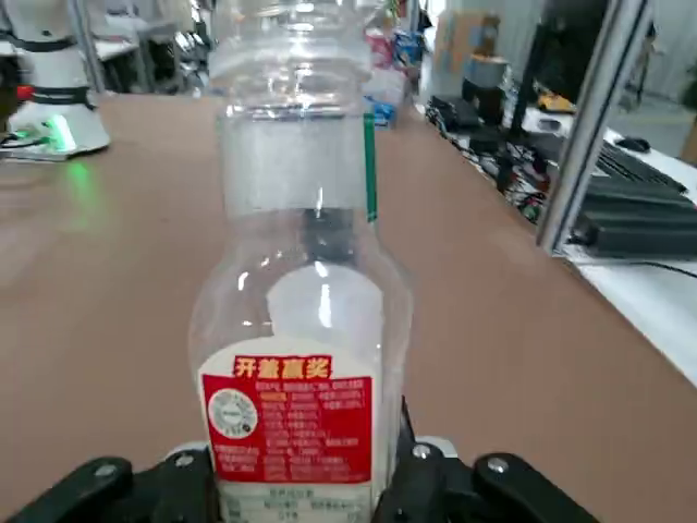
Let me know the depth of the surface at (155, 140). Measure in centimetres. Just the number. -> 113.7
how far apart the surface at (389, 143) and the surface at (97, 288)
Measure in centimetres. Just the number. -> 88.6
which of the surface at (384, 288) and the surface at (680, 296) does the camera see from farther away -> surface at (680, 296)
Compared with the surface at (512, 385), is the surface at (626, 252) closer to the camera? (yes/no) -> No.
Say the depth of the surface at (389, 143). Measure in centimetres. Just the number. -> 122.9
Tell me if the surface at (97, 288) is nearer to the camera than 38 cm. (yes/no) -> No.
Compute the norm of the vector from the surface at (626, 252) to the surface at (680, 296). Measure in centimetres. Just the number. -> 10.9
